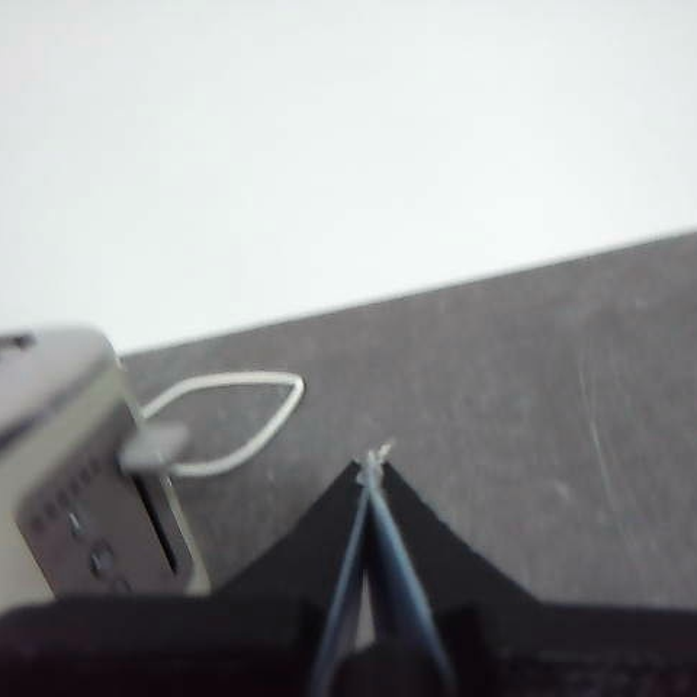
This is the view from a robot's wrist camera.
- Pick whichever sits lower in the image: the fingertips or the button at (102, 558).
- The button at (102, 558)
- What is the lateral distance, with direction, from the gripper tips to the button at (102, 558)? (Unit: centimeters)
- Left: 12.3 cm
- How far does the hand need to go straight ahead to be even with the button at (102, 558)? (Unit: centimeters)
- Roughly 12.2 cm
